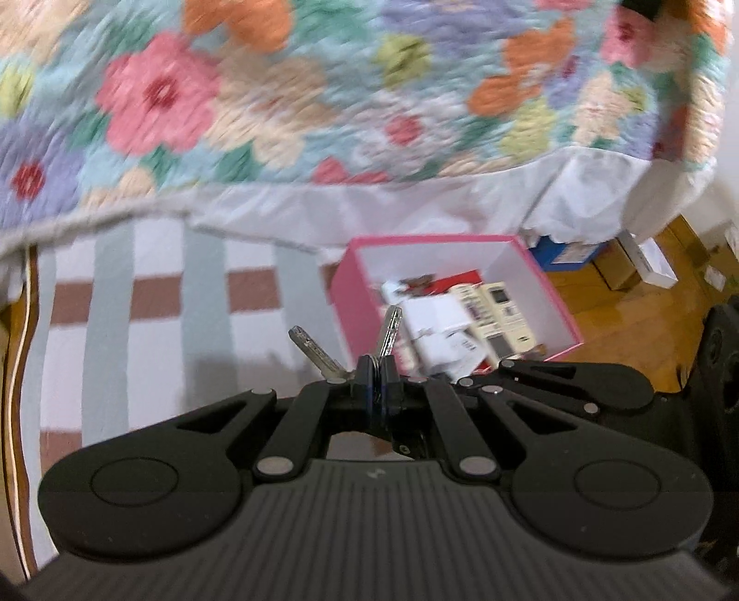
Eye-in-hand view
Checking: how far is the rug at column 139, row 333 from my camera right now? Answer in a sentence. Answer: The rug at column 139, row 333 lies at roughly 349 millimetres from the camera.
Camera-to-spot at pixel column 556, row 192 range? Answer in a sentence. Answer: The z-distance from the camera to the spot at pixel column 556, row 192 is 576 millimetres.
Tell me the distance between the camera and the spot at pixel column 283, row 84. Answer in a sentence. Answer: The scene depth at the spot at pixel column 283, row 84 is 327 millimetres.
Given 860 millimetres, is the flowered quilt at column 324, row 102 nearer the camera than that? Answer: Yes
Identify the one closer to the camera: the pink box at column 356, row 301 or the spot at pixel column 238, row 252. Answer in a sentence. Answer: Comparing the pink box at column 356, row 301 with the spot at pixel column 238, row 252, the nearer to the camera is the pink box at column 356, row 301.
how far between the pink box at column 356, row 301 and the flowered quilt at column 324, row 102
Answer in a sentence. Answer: A string stretched from the pink box at column 356, row 301 to the flowered quilt at column 324, row 102 would measure 230 millimetres.
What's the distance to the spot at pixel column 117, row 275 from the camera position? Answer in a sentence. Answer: The spot at pixel column 117, row 275 lies at roughly 374 millimetres from the camera.
